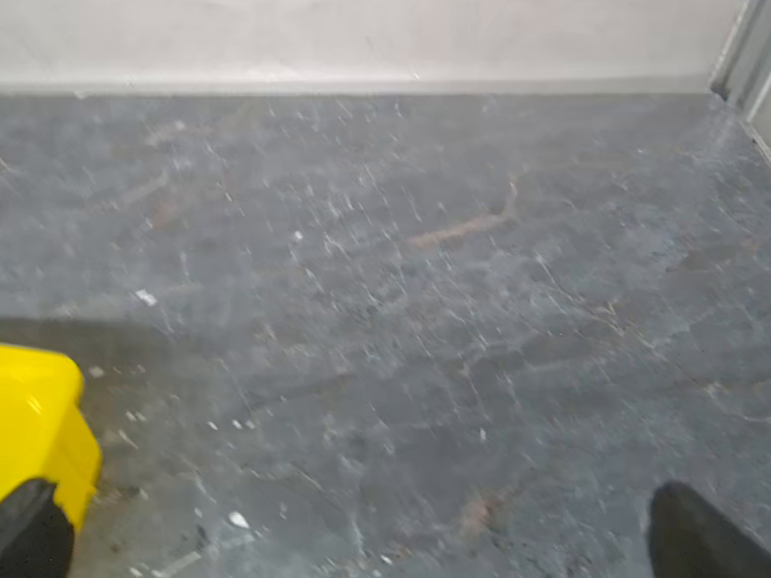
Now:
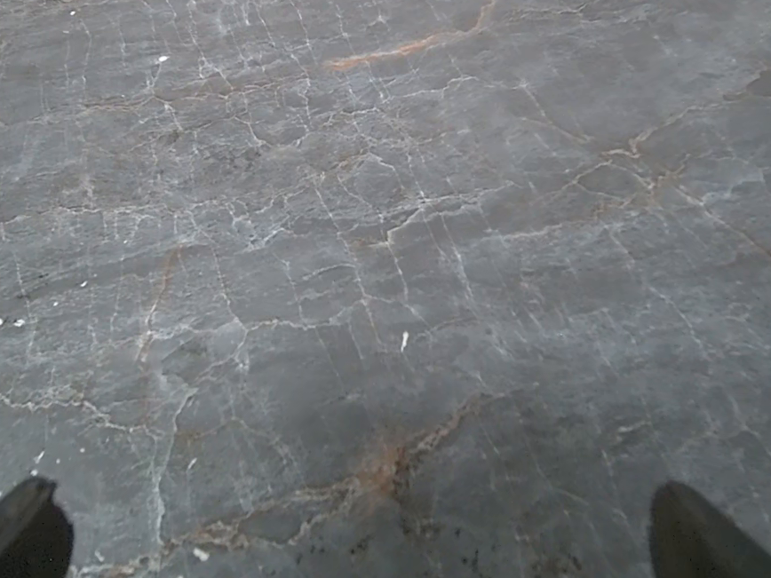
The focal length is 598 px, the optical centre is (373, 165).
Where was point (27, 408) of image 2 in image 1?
[269, 478]
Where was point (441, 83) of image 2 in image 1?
[486, 256]
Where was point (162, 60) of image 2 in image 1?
[299, 237]
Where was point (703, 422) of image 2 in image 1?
[654, 482]
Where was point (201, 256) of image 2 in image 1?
[352, 380]
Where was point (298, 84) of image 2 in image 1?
[392, 257]
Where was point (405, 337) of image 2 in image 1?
[483, 433]
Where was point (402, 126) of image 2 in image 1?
[464, 289]
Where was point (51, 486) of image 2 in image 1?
[294, 524]
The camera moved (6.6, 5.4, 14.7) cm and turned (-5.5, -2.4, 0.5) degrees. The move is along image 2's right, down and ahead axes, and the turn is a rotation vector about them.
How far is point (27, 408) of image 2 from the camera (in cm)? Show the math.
Same point in image 1: (269, 478)
Lens distortion: small, but non-square pixels can throw off triangulation
Estimated depth ≈ 18.3 cm
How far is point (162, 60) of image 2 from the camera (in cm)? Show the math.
Same point in image 1: (299, 237)
Lens distortion: small
Without the rotation = (299, 237) rotated by (5.5, 2.4, -0.5) degrees = (325, 180)
Shift in x = 325 − 162 = 163 px
Pixels from centre = 325 − 373 = -48 px
Depth = (focal length × move right − pixels from centre × move ahead) / shift = (598 × 6.6 − (-48) × 14.7) / 163 = (3946.8 − (-705.6)) / 163 = 4652.4 / 163 = 28.5 cm
